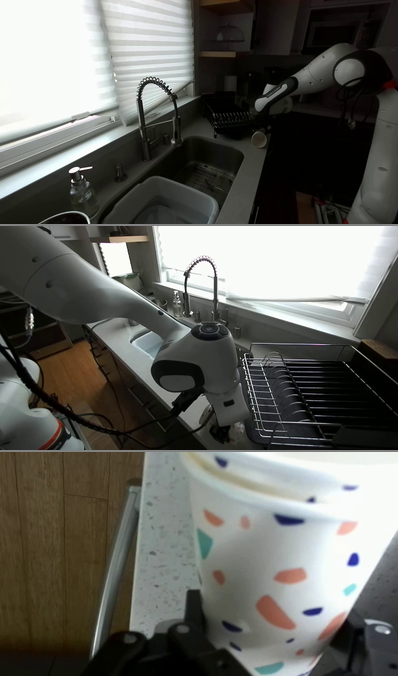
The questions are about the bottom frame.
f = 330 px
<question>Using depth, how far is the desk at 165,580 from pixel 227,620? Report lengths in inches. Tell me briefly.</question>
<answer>The desk at 165,580 and pixel 227,620 sit about 2.9 inches from each other.</answer>
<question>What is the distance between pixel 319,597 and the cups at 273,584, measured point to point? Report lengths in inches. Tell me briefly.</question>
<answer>Pixel 319,597 and the cups at 273,584 sit about 0.7 inches from each other.</answer>
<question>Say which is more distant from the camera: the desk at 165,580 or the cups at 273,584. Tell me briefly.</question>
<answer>For the desk at 165,580 versus the cups at 273,584, the deeper object is the desk.</answer>
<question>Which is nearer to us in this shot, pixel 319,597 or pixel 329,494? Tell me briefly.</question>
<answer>Looking at pixel 319,597 and pixel 329,494, the camera sits closer to pixel 329,494.</answer>
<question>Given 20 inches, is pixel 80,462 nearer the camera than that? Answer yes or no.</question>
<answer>No.</answer>
